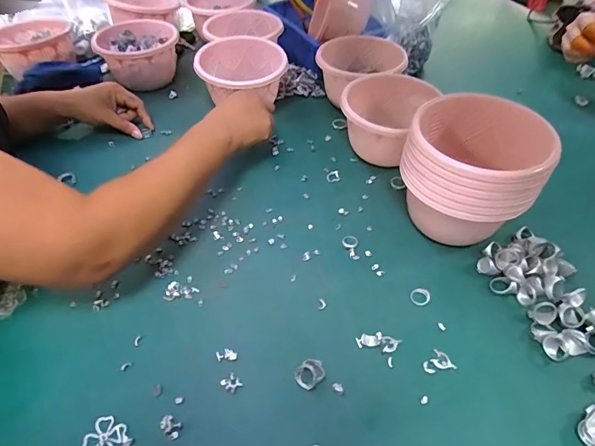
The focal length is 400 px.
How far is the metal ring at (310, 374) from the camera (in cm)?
38.5
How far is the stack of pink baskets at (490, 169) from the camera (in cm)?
47.6
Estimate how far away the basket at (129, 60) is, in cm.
74.4
